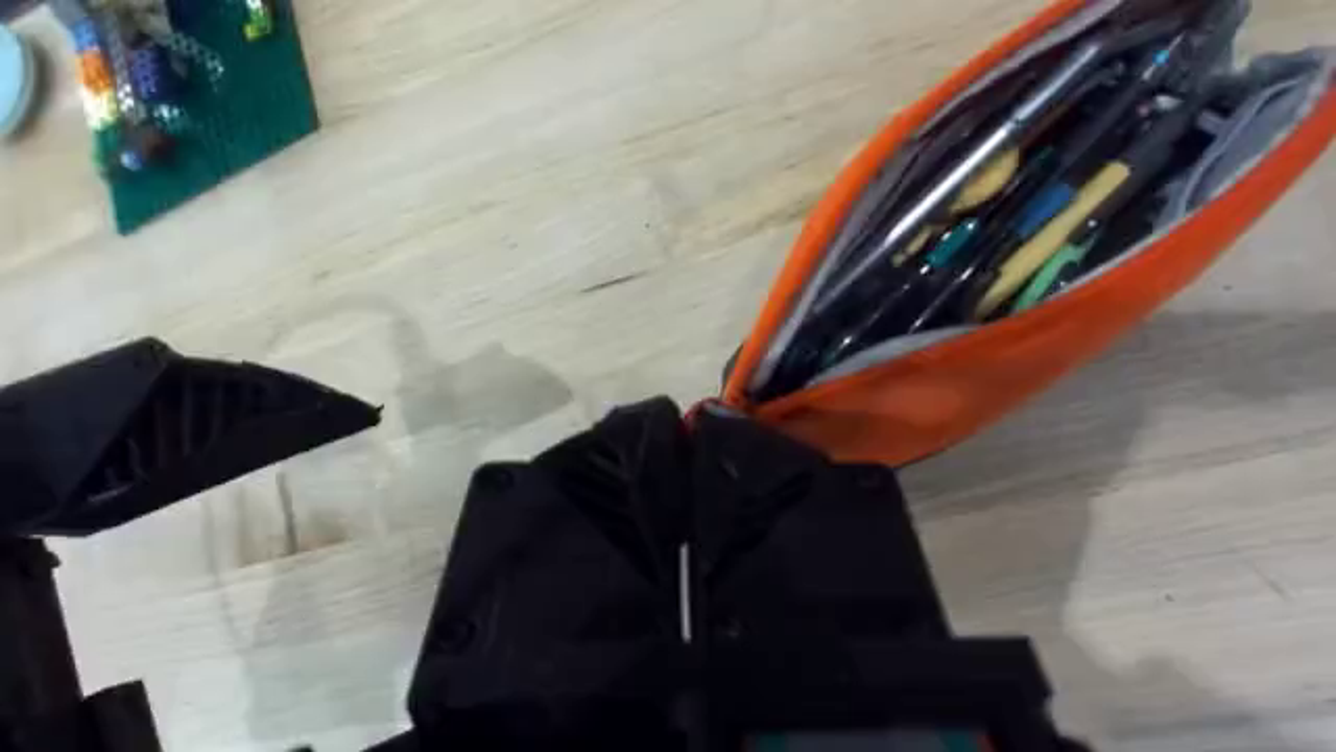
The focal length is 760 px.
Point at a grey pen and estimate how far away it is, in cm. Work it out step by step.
Position in the image: (1082, 59)
Endpoints: (821, 309), (1107, 38)
Apparent size = sqrt((1107 - 821)^2 + (309 - 38)^2) = 394 px
True size: about 12.0 cm
Distance = focal length * true size / apparent size = 760 * 12.0 / 394 = 23.1 cm
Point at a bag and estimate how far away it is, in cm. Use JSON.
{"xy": [975, 368], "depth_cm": 22.5}
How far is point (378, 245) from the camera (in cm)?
41.2
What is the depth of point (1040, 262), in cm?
25.2
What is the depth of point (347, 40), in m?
0.433
